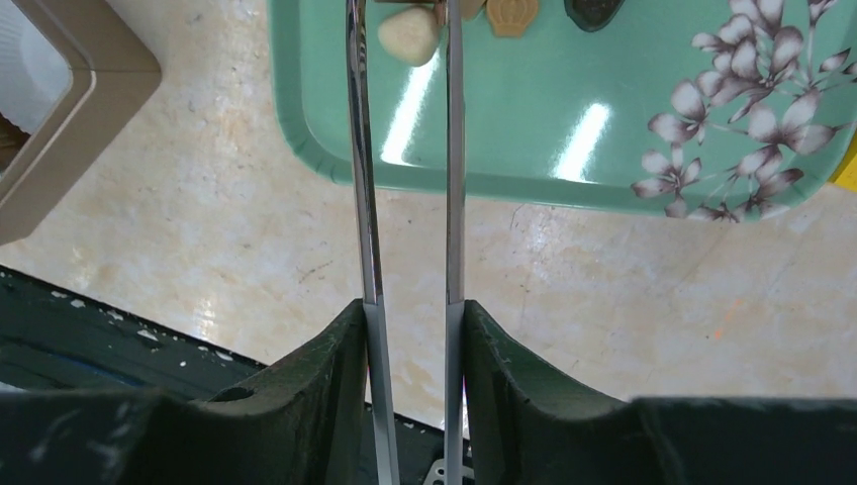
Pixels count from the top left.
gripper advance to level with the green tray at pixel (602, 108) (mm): 135
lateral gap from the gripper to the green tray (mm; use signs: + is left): -102
